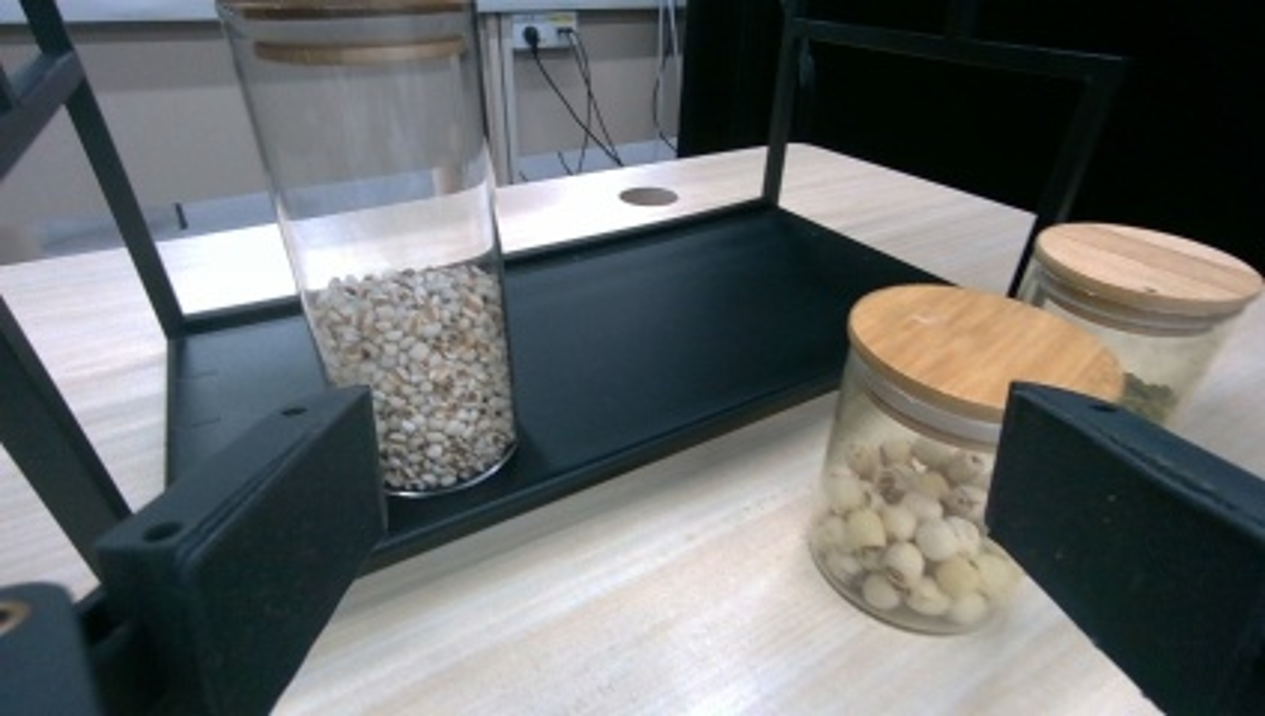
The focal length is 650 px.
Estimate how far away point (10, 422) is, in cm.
13.7
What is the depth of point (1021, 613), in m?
0.20
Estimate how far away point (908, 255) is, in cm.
47.4
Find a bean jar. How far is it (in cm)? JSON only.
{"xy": [932, 454], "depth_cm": 17.4}
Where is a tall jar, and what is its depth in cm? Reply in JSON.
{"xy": [383, 237], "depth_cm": 18.8}
